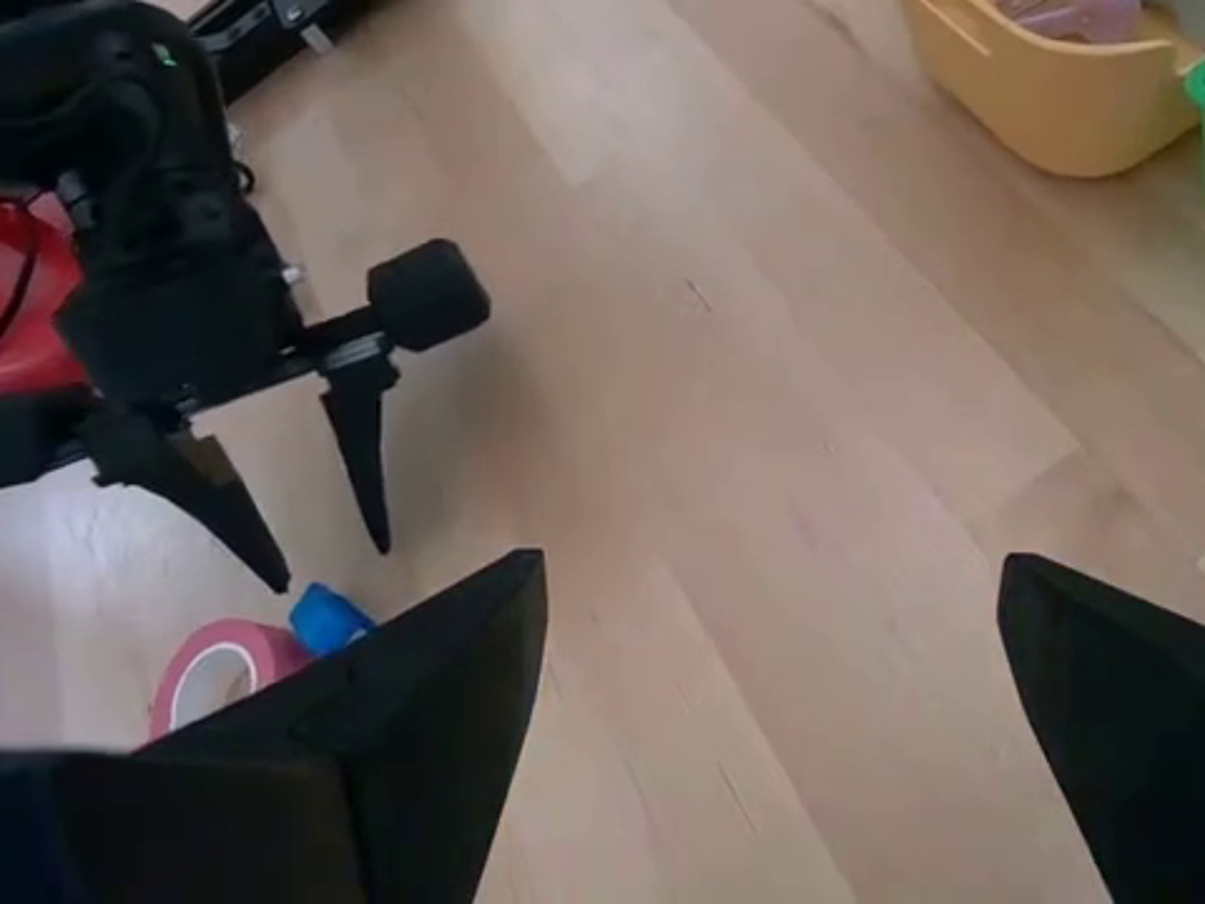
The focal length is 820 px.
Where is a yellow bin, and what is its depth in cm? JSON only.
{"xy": [1085, 104], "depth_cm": 25.9}
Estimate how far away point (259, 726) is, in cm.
6.0
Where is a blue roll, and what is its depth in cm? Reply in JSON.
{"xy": [332, 624], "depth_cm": 31.9}
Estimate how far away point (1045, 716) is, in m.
0.09
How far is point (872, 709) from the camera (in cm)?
26.1
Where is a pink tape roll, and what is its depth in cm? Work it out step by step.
Position in the image: (237, 651)
Endpoints: (156, 695), (286, 630)
Size in the image = √((286 - 156)² + (695 - 630)²) = 145 px
Actual size ≈ 5.7 cm
Depth = focal length · actual size / size in the image = 820 · 5.7 / 145 = 32.2 cm
